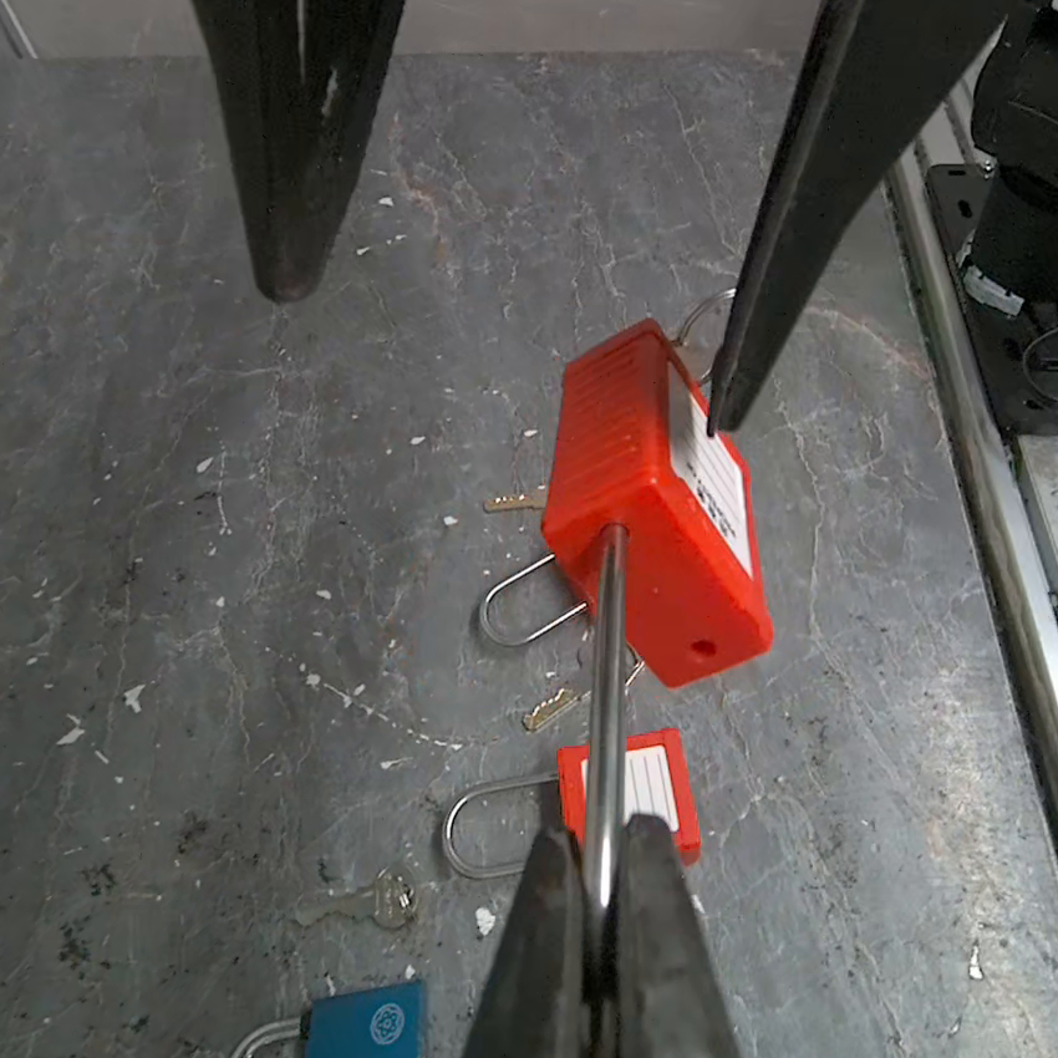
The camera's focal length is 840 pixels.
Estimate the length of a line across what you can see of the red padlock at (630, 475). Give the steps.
Actual size ≈ 5.5 cm
Endpoints: (570, 362), (733, 667)
Size in the image = √((733 − 570)² + (667 − 362)²) = 346 px
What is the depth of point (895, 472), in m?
0.394
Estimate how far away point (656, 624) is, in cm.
12.9
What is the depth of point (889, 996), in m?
0.266
